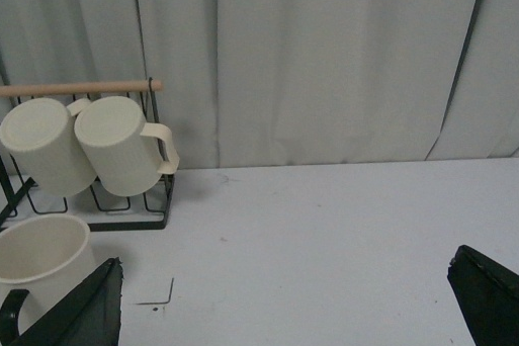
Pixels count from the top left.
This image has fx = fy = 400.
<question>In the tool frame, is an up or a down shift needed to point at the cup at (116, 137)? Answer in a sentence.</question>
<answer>To aim directly at the cup at (116, 137), the end effector must shift, in its own frame, down.</answer>
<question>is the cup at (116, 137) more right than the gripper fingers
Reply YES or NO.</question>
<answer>NO</answer>
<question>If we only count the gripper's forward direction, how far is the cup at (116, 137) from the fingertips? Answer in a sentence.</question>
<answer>In the gripper's forward direction, the gap from the tips to the cup at (116, 137) measures 30cm.</answer>
